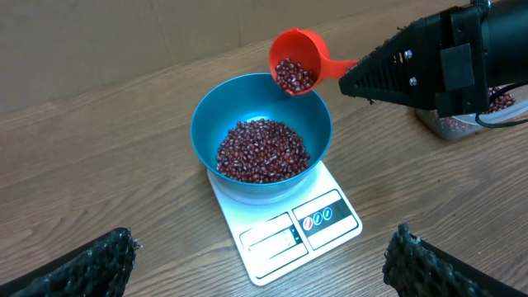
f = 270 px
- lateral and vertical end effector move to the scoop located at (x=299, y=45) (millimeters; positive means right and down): 35, -47
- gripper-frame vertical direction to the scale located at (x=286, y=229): down
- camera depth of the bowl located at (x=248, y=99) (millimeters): 382
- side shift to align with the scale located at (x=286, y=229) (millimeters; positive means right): 27
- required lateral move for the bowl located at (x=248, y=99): left
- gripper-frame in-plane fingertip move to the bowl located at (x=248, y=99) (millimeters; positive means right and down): -23, 33
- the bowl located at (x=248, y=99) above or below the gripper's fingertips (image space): above
